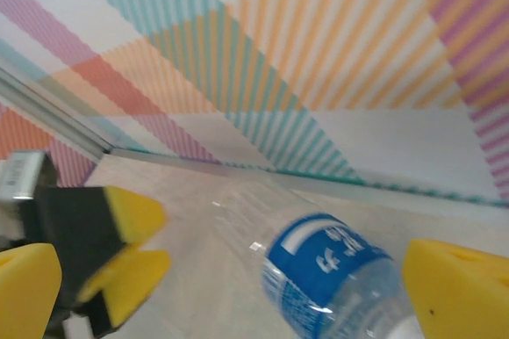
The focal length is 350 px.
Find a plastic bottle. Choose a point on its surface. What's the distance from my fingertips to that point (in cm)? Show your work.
Where the fingertips would meet: pixel (229, 259), depth ≈ 9.3 cm
Plastic bottle: pixel (334, 285), depth ≈ 16.2 cm
Ahead = object depth − fingertip depth = 16.2 − 9.3 = 6.9 cm
Right of the fingertips ≈ 5.1 cm
Down from the fingertips ≈ 3.9 cm
Distance = √(ahead² + right² + down²) = √(6.9² + 5.1² + 3.9²) = 9.4 cm
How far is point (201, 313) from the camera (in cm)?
27.8
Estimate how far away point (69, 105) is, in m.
0.531
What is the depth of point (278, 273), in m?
0.184
